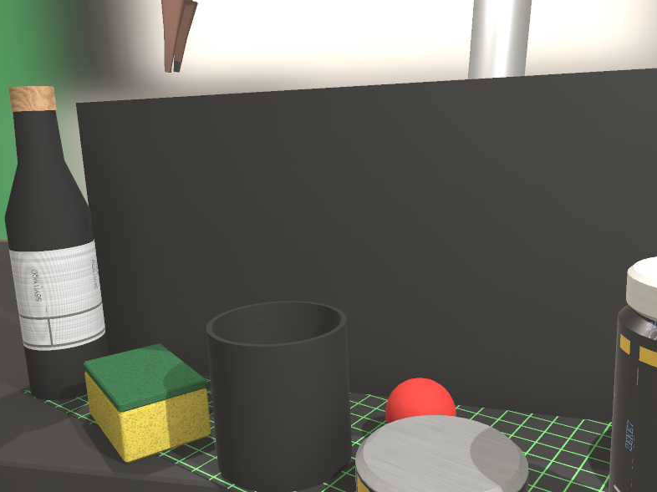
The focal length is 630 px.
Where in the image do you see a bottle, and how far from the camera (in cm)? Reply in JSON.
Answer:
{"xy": [52, 254], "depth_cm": 45.6}

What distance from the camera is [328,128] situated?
1.413 ft

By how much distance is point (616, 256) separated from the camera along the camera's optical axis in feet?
1.261

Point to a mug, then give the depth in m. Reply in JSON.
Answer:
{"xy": [280, 394], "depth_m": 0.335}

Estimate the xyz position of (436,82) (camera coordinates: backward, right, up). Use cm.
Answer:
(-40.0, 6.9, 10.4)

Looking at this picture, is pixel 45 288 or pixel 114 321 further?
pixel 114 321

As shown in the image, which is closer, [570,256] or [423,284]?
[570,256]

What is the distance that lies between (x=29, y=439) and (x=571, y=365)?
0.360 m

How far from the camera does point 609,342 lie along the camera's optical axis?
396 millimetres

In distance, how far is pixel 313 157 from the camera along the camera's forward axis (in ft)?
1.441

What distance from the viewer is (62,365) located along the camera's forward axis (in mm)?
473

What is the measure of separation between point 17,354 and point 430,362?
38.4 cm

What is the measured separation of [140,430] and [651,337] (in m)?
0.291

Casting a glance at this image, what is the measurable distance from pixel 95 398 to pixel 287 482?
15.8 centimetres

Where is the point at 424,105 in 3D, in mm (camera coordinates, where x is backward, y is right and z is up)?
(-406, 62, 90)

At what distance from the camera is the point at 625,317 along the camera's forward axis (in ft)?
0.784

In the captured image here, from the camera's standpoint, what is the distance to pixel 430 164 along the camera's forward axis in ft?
1.352

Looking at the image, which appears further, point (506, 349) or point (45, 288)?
point (45, 288)

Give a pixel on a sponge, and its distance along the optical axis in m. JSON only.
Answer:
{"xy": [147, 401], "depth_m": 0.383}

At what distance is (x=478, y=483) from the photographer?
286 mm
